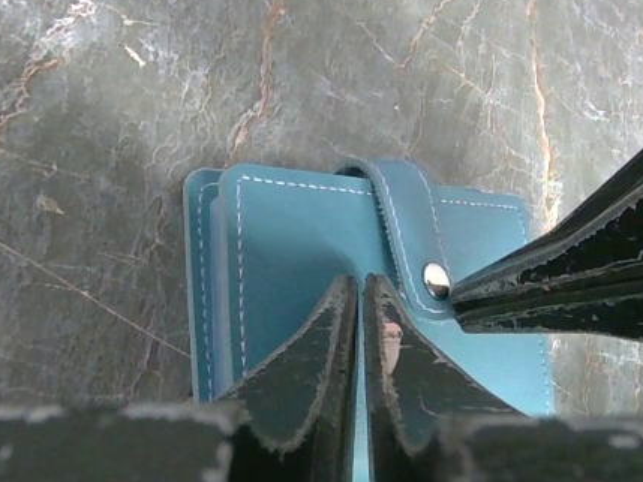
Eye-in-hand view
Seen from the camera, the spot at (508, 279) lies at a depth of 14 cm.
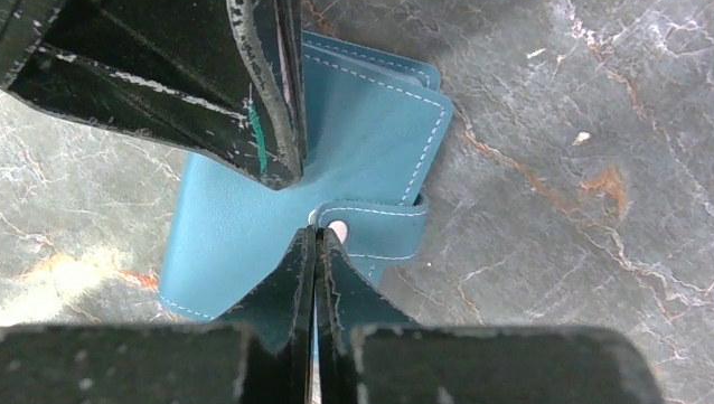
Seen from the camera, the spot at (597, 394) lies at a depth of 3 cm.
